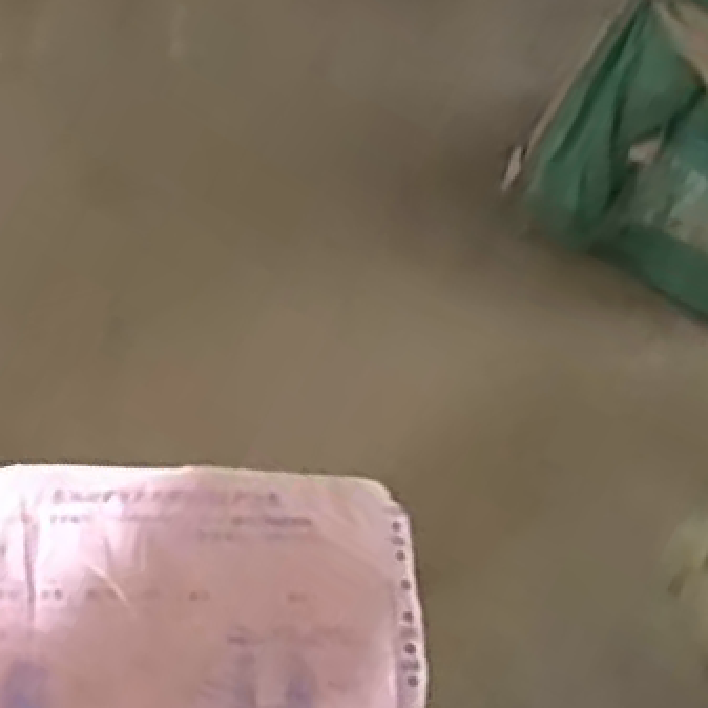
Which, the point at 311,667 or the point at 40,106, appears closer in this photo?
the point at 311,667

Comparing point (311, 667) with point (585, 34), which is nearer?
point (311, 667)

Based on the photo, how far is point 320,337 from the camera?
1632 mm

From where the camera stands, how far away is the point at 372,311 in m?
1.648

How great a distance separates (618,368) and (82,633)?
1.184m

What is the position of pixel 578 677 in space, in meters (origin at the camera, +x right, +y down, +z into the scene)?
(0.227, 0.328, 1.286)

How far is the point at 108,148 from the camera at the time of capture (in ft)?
5.830

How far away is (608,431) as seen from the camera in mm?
1464

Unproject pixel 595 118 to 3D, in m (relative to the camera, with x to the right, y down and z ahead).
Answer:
(0.322, -0.316, 1.685)

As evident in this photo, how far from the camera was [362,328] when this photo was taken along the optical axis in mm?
1634

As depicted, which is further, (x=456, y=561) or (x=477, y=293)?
(x=477, y=293)

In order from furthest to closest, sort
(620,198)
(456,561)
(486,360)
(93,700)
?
(620,198) → (486,360) → (456,561) → (93,700)

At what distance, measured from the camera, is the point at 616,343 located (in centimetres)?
163.3

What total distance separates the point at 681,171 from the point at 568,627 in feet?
2.203

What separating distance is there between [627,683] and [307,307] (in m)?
0.647

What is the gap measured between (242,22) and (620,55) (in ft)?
2.006

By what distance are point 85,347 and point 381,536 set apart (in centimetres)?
118.1

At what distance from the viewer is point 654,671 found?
1.272 m

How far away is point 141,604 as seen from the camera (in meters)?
0.474

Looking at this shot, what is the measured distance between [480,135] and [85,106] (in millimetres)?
588

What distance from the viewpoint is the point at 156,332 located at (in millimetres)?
1643

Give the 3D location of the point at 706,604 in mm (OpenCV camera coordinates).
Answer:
(196, 140, 714)

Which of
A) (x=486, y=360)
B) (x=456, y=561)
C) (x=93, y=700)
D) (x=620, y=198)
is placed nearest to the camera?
(x=93, y=700)
